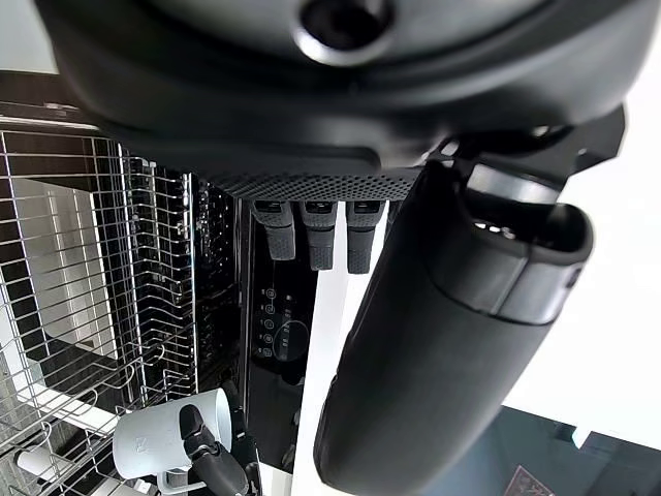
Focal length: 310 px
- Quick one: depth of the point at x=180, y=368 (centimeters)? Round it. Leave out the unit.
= 55
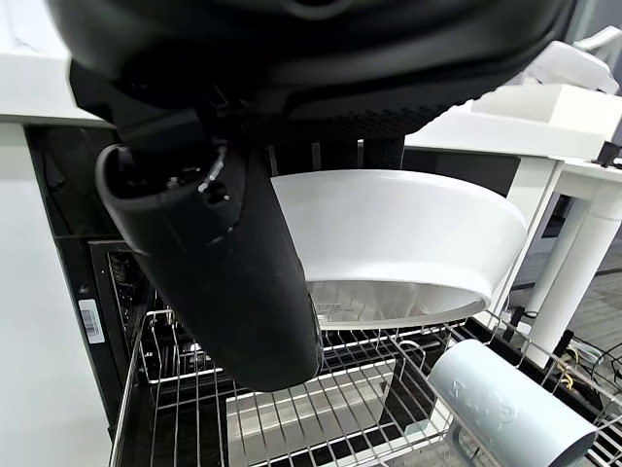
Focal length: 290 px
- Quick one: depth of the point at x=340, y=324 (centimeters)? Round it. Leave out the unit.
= 22
